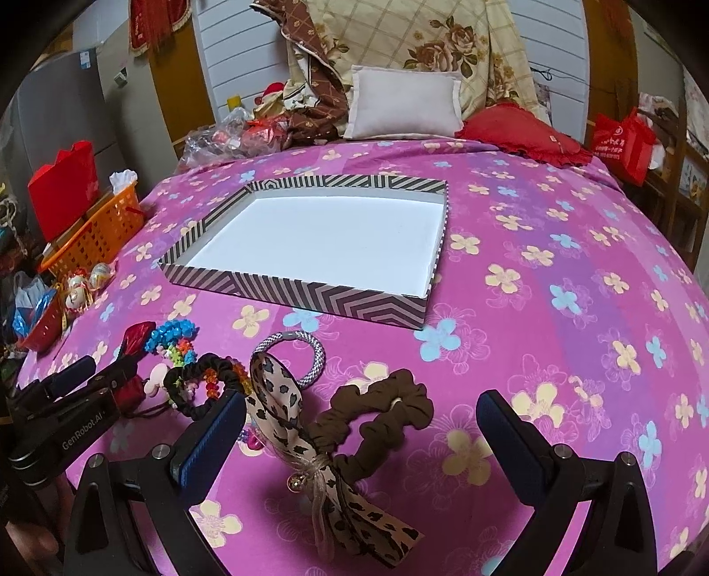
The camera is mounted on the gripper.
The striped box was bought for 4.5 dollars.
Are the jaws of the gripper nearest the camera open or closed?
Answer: Open
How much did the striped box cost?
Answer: 4.5 dollars
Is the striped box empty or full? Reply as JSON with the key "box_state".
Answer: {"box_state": "empty"}
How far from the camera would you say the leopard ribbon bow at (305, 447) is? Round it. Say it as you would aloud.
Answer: Fourteen centimetres
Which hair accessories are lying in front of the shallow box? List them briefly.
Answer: Scrunchies, hair ties and a leopard-print bow
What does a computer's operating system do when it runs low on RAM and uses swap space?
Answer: It moves some less-used data from memory to the storage drive to free up RAM.
